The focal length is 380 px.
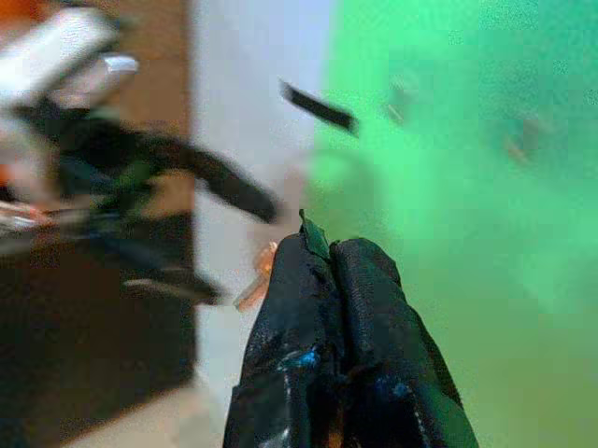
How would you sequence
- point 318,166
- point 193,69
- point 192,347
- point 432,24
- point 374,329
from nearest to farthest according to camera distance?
point 374,329, point 432,24, point 318,166, point 193,69, point 192,347

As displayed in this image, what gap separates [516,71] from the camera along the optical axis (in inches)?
8.84

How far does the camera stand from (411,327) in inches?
2.55

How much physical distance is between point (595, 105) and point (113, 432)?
3.411 ft

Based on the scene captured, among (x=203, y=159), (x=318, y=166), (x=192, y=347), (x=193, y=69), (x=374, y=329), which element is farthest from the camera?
(x=192, y=347)

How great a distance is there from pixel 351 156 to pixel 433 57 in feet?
0.36

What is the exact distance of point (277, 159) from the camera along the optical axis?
0.45 meters

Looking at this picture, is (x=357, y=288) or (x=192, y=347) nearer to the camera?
(x=357, y=288)

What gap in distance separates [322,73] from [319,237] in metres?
0.30

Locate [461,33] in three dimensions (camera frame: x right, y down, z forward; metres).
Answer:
(0.106, -0.121, 0.245)

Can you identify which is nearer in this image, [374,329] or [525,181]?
[374,329]

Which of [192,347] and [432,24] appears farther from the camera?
[192,347]

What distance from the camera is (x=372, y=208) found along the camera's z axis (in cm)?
34.2

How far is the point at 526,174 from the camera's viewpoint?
230 millimetres

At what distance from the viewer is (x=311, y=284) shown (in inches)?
2.71

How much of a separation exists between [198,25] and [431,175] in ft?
1.38

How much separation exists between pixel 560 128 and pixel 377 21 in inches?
6.11

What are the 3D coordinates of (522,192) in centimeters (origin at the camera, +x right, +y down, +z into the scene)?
(14.0, -1.6, 23.4)

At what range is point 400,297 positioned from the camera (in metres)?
0.07

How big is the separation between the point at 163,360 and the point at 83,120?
797 millimetres

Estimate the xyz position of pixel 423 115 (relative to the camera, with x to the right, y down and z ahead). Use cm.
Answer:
(9.2, -7.6, 27.6)

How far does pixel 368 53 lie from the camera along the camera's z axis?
0.30 metres

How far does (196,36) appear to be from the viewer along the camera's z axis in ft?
1.79
